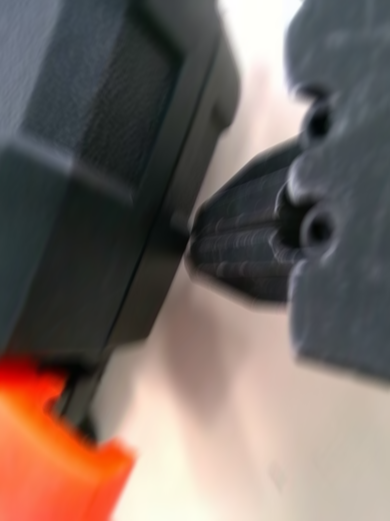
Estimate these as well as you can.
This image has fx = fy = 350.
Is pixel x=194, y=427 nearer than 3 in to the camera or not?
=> No.
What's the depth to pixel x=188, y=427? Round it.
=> Approx. 4 in.
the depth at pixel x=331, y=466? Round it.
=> Approx. 4 in.
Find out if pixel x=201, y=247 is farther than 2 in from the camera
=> Yes.
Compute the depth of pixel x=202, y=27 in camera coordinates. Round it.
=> Approx. 3 in.
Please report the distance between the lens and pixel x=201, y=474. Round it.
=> Approx. 4 in.
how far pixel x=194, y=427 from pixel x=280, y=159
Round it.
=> Approx. 4 in.
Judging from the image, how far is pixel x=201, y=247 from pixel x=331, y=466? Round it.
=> Approx. 3 in.
